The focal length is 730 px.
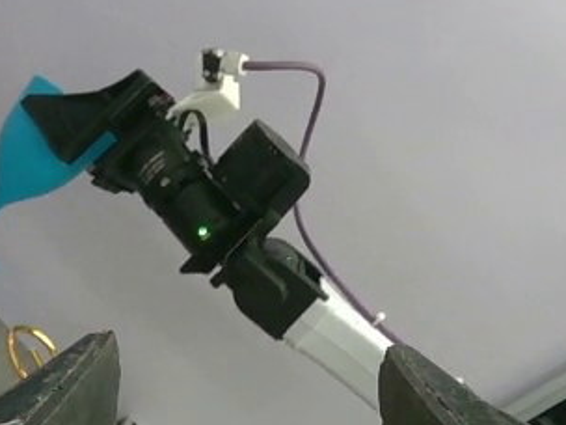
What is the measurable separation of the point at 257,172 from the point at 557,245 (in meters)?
0.521

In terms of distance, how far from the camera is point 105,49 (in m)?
0.875

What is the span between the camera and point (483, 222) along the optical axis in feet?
3.070

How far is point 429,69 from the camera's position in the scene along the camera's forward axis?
0.883 m

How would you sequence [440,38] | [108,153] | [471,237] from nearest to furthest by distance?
[108,153]
[440,38]
[471,237]

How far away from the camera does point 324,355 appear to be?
0.620 m

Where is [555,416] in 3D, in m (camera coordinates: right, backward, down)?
(0.430, -1.141, 0.322)

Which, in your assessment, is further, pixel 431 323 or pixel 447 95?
pixel 431 323

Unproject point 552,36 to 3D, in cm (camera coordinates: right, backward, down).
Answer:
(31.3, -87.3, -20.4)

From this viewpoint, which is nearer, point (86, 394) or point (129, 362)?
point (86, 394)

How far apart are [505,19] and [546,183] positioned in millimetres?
207

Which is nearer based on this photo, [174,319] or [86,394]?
[86,394]

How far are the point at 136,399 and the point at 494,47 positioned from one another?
25.63 inches

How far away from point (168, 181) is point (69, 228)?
0.373 metres

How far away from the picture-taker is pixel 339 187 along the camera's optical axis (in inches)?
36.33

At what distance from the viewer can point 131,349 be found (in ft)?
3.290

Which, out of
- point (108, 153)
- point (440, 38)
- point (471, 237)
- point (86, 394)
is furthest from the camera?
point (471, 237)

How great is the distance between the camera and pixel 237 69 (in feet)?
2.088

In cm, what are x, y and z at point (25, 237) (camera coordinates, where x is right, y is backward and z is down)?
(-33.4, -93.1, 3.3)

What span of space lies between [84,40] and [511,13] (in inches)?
19.64

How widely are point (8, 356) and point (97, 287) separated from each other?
0.482 ft

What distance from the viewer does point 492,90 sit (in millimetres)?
890

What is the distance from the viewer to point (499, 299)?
96.6 centimetres
